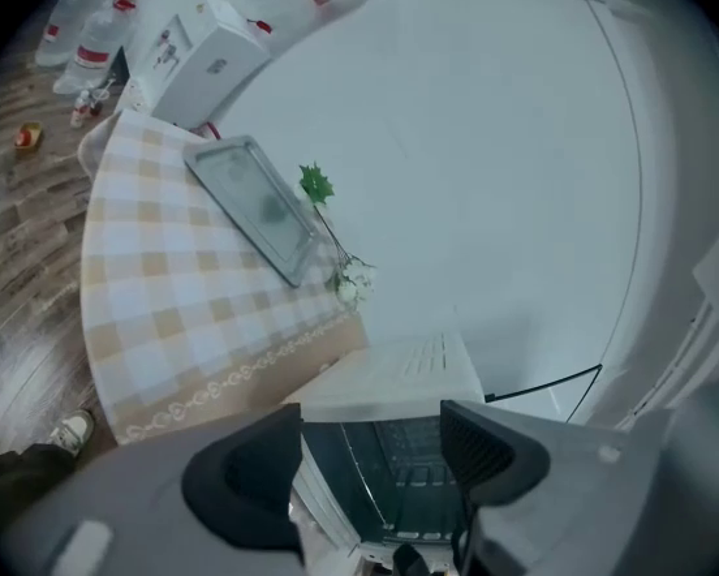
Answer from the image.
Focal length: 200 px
<question>Calculate the distance from the surface at (377,179) to the surface at (347,235). Use inches. Roughly is fine.</question>
<answer>9 inches</answer>
<question>closest to cam between the surface at (352,485) and the surface at (347,235)?</question>
<answer>the surface at (352,485)</answer>
<question>How far is the surface at (352,347) from me, looking through this camera in inches? Roughly is fine.</question>
<answer>21 inches</answer>
<question>Could you check if the surface at (451,316) is closer to the camera than 50 inches?</question>
<answer>yes</answer>
<question>Which is nearer to us in this shot, the surface at (443,278) or the surface at (377,179)?</question>
<answer>the surface at (377,179)</answer>
<question>For this image, is the surface at (343,215) less than 50 inches away from the camera?</question>
<answer>yes</answer>
<question>Find the real distance, not the image one, between the surface at (443,278) and the surface at (451,316). Use inches. Roughly is fine.</question>
<answer>8 inches</answer>
<question>What's the length of the vector from the surface at (343,215) to the surface at (352,347) in inches? Roughly is fine.</question>
<answer>19 inches</answer>
